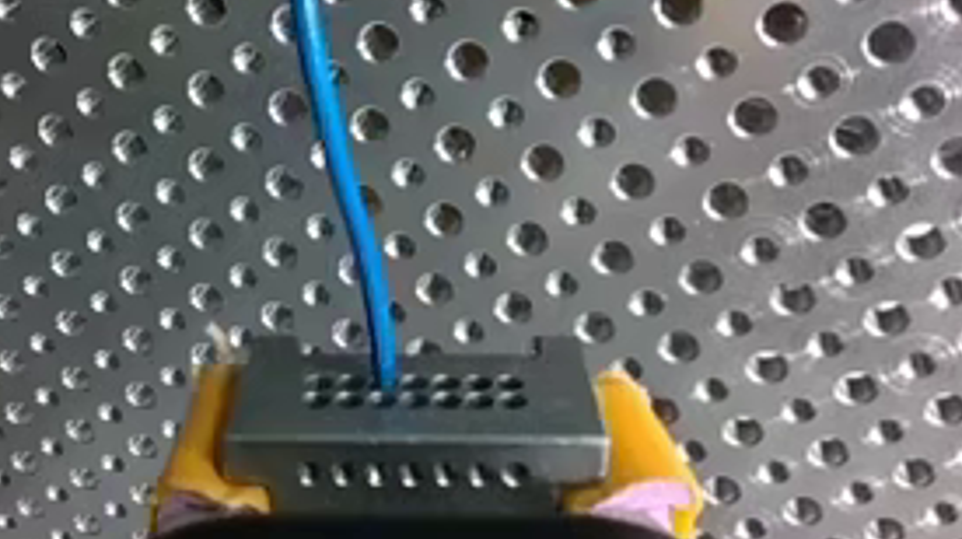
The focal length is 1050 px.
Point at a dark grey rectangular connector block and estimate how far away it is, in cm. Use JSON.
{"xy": [470, 442], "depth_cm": 11.2}
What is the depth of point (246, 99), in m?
0.246
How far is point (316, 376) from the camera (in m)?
0.122
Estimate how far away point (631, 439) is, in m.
0.120
